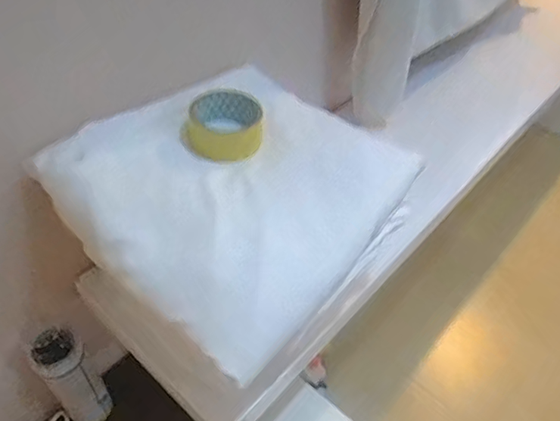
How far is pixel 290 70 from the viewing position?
905mm

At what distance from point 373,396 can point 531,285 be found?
66.6 centimetres

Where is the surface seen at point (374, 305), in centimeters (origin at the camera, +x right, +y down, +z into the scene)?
(29.2, 29.4, 144.6)

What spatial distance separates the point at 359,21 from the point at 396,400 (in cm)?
114.1

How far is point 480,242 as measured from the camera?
4.768 feet

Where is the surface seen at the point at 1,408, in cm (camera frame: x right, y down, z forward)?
(-41.6, 29.5, 69.5)

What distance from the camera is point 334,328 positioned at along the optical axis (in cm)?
64.6

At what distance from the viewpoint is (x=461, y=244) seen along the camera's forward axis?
1412mm

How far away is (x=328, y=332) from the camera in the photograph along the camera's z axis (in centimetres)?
64.0

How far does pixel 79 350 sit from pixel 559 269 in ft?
5.200

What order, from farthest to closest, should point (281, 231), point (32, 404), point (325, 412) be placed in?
point (325, 412), point (32, 404), point (281, 231)

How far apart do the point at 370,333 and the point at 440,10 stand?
0.936 metres

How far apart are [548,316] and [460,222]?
0.582 meters

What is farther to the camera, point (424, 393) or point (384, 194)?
point (424, 393)

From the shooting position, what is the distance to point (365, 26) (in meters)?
0.825

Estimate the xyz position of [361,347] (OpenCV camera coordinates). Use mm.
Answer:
(252, 425, 1443)

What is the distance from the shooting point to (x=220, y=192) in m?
0.494

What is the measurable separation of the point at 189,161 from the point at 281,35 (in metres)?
0.446

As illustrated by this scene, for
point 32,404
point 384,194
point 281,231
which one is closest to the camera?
point 281,231

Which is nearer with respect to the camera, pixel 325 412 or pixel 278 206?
pixel 278 206

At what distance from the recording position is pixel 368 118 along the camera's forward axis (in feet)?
3.149

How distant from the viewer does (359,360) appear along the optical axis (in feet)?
4.801

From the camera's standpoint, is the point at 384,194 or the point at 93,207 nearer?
the point at 93,207
